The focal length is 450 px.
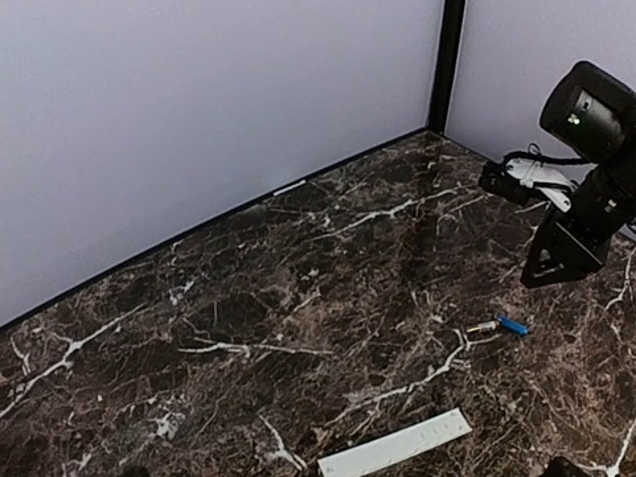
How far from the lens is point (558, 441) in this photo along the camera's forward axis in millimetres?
380

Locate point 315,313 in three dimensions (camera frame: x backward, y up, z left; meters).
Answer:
(-0.518, -0.087, 0.003)

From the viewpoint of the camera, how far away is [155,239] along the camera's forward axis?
2.062ft

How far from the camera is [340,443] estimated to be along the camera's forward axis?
1.293 feet

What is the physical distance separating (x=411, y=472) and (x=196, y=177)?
47.0 cm

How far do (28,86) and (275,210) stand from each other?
1.271ft

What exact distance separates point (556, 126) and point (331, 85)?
452mm

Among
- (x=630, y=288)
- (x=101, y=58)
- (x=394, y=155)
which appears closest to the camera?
(x=101, y=58)

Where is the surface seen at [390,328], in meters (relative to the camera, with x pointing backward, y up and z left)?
(-0.503, -0.102, -0.082)

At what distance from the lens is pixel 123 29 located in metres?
0.449

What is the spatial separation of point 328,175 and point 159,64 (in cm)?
34.5

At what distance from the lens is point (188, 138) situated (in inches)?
23.03

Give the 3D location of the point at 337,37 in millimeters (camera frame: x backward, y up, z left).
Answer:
(-667, 316, -29)

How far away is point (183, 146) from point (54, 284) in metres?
0.257

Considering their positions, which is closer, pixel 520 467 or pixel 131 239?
pixel 520 467

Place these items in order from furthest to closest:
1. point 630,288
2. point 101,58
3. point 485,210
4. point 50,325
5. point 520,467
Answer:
point 485,210 > point 630,288 > point 50,325 > point 101,58 > point 520,467

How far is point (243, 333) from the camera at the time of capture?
1.621ft

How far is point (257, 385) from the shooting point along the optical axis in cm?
44.3

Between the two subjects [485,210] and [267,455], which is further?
[485,210]

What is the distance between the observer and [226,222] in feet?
2.128

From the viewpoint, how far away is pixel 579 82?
0.299 meters

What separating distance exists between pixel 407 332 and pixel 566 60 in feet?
1.878
